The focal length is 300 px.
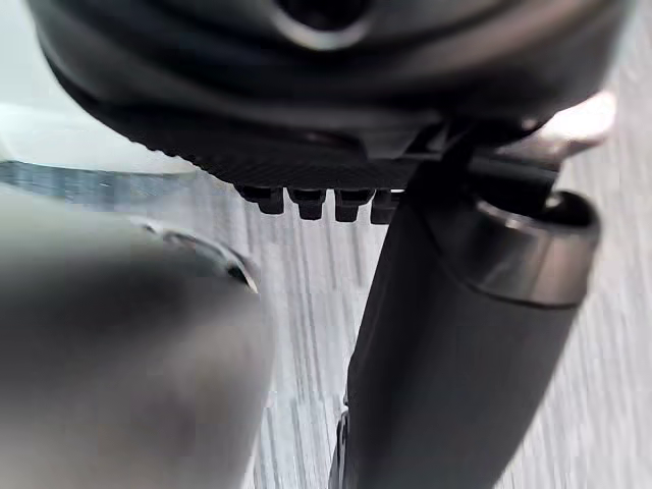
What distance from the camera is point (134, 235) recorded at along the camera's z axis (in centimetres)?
14.7

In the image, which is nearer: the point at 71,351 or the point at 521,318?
the point at 521,318

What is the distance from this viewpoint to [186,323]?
5.87 inches

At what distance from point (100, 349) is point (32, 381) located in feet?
0.068

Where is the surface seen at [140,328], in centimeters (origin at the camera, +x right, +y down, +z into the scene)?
(-7.8, 2.7, 12.0)

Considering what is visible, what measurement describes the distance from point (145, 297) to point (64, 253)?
33mm

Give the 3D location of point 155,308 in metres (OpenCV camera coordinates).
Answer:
(-0.078, 0.020, 0.129)

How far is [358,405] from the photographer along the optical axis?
6.2cm

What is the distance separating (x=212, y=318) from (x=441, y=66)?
187mm

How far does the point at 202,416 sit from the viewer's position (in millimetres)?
145

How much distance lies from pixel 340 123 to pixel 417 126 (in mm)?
11

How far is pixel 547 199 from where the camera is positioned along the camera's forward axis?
0.044 m

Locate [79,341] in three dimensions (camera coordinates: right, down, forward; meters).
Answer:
(-0.084, 0.026, 0.098)

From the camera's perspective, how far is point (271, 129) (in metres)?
0.047

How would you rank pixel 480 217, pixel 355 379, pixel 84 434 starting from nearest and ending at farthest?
pixel 480 217 → pixel 355 379 → pixel 84 434

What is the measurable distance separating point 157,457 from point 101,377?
0.041m

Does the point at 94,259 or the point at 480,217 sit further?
the point at 94,259

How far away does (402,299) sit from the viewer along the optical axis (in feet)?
0.162

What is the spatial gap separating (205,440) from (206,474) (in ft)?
0.048

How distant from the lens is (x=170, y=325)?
12.8 centimetres

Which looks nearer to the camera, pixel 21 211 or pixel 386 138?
pixel 386 138

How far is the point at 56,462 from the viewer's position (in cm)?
8.0

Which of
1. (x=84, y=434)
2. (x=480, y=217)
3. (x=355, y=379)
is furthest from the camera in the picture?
(x=84, y=434)
